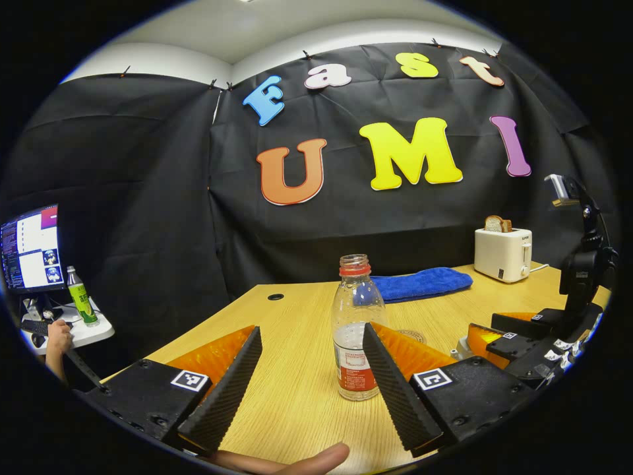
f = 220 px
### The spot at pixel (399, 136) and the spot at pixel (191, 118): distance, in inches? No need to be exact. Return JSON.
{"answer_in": 34}

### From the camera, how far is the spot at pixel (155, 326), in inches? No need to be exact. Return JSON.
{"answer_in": 21}

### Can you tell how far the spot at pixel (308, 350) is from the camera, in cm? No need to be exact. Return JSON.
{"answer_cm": 31}

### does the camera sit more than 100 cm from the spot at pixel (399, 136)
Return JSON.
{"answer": false}

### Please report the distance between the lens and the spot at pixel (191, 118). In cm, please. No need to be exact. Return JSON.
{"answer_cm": 66}

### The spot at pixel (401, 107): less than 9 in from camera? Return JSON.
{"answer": false}

